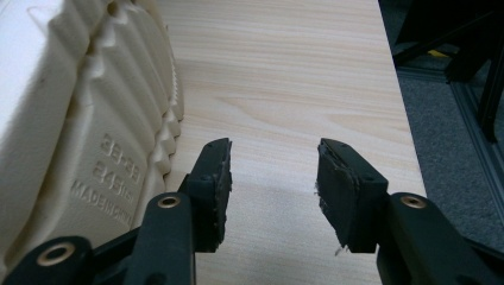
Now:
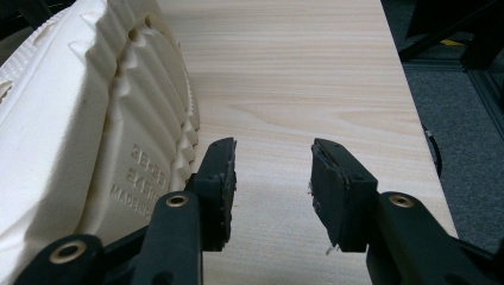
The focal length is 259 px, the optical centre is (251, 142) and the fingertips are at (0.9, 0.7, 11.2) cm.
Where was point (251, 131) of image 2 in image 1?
[237, 126]
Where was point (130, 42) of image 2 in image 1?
[108, 16]
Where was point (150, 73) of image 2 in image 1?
[130, 54]
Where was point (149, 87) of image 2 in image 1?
[128, 70]
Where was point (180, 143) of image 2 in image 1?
[160, 134]
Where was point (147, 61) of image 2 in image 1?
[128, 40]
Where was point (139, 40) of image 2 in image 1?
[120, 16]
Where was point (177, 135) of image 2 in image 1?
[158, 126]
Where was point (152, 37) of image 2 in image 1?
[136, 14]
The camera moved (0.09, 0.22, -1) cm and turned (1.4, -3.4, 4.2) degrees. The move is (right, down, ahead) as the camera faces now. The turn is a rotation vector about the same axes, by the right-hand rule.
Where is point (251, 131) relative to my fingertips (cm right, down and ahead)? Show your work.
Same point in image 1: (237, 126)
Lens distortion: small
Corrected for the turn = (237, 126) rotated by (-1.4, 3.4, -4.2) degrees = (251, 133)
Parallax in y = 133 - 131 = 2 px, too small to triangulate
Depth ≈ 19.8 cm
Right of the camera = (x - centre x) · depth / focal length = (251 - 251) · 19.8 / 259 = 0.0 cm
Down from the camera = (y - centre y) · depth / focal length = (131 - 142) · 19.8 / 259 = -0.8 cm
From the fingertips = (right, down, depth) - fingertips = (0.0, -0.8, 19.8) - (0.9, 0.7, 11.2) = (-0.9, -1.5, 8.6) cm
Between the fingers? no
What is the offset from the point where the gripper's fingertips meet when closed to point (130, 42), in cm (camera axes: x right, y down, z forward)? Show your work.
Same point in image 1: (108, 16)
Lens distortion: small
Corrected for the turn = (108, 16) rotated by (-1.4, 3.4, -4.2) degrees = (121, 37)
Parallax in x = 121 - 130 = -9 px, too small to triangulate
Depth ≈ 11.9 cm
Right of the camera = (x - centre x) · depth / focal length = (130 - 251) · 11.9 / 259 = -5.6 cm
Down from the camera = (y - centre y) · depth / focal length = (42 - 142) · 11.9 / 259 = -4.6 cm
From the fingertips = (right, down, depth) - fingertips = (-5.6, -4.6, 11.9) - (0.9, 0.7, 11.2) = (-6.5, -5.3, 0.7) cm
Between the fingers? no
